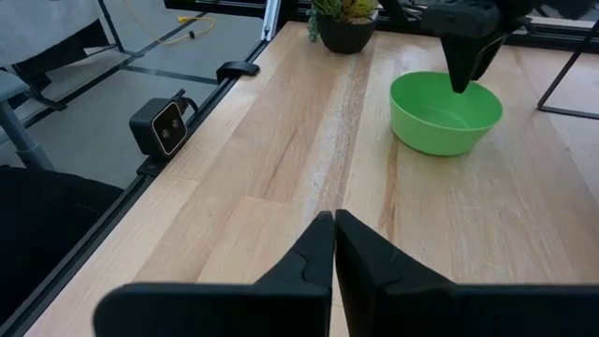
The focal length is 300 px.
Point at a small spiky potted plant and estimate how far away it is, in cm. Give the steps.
Pixel: (342, 18)
Opposite edges: (309, 26), (374, 26)
Apparent size = 374 - 309 = 65 px
Physical size ≈ 10.6 cm
Depth = focal length * physical size / apparent size = 300 * 10.6 / 65 = 48.9 cm
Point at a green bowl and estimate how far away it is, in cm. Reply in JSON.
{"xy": [442, 118], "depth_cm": 36.1}
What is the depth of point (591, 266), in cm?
23.4
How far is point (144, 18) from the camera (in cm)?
247.0
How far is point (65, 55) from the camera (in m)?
1.871
